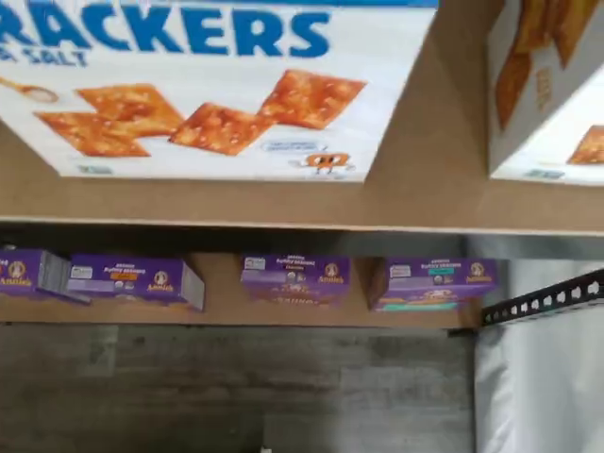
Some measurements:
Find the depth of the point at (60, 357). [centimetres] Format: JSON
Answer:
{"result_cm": 94}
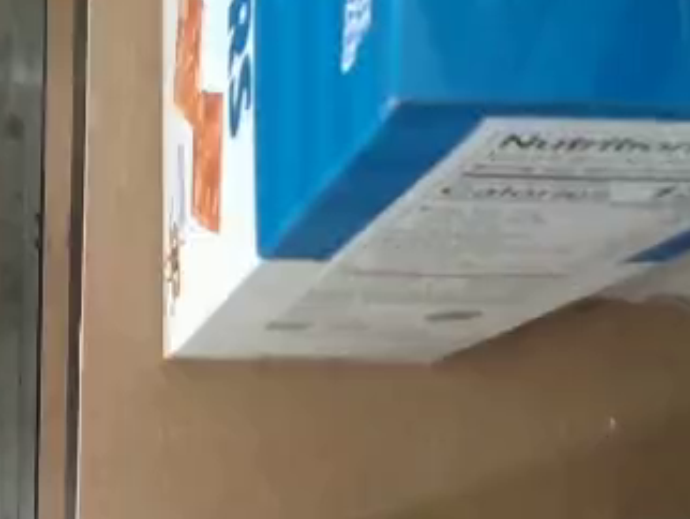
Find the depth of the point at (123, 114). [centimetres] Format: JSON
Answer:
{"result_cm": 34}
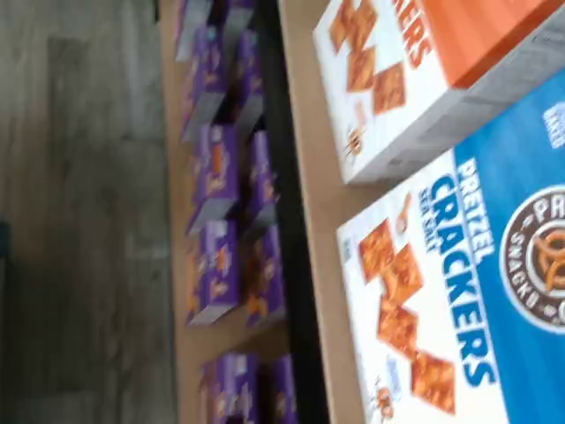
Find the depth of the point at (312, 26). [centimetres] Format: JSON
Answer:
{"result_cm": 45}
